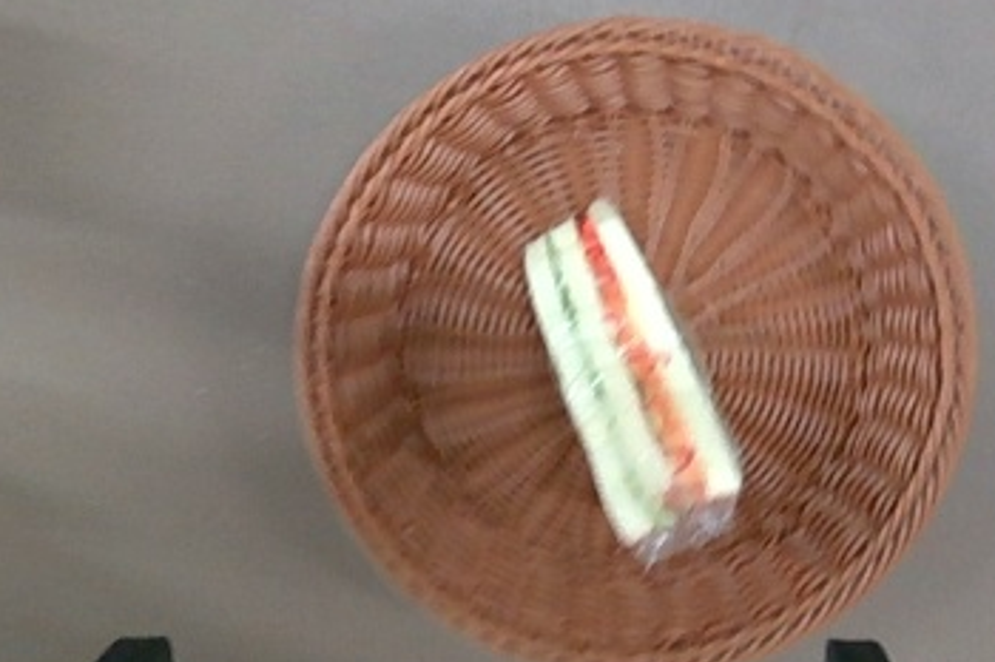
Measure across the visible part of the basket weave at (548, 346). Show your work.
Physical size ≈ 29.0 cm
Endpoints: (299, 346), (973, 346)
Apparent size = 973 - 299 = 674 px
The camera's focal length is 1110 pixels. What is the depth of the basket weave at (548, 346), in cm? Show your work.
Depth = focal length · physical size / apparent size = 1110 · 29.0 / 674 = 47.8 cm
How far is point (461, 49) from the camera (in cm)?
50.9
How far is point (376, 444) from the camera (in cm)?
50.7
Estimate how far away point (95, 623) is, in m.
0.555
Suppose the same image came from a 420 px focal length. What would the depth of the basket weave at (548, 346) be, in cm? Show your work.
Depth = focal length · physical size / apparent size = 420 · 29.0 / 674 = 18.1 cm
